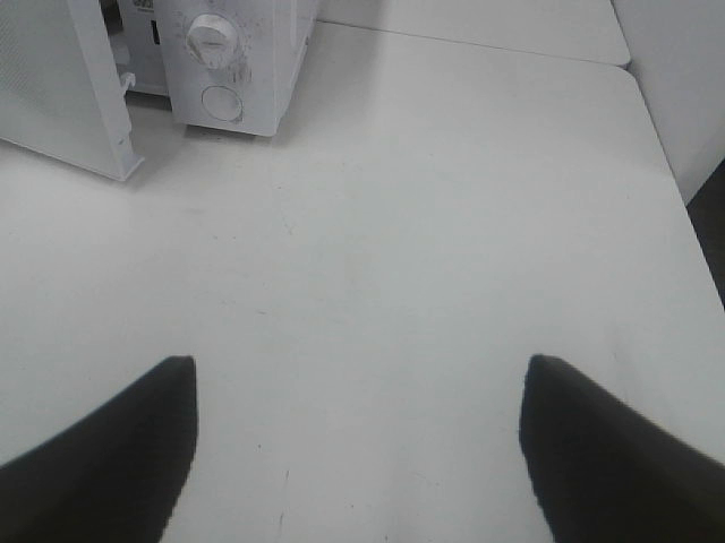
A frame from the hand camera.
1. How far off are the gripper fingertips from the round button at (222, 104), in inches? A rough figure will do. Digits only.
17
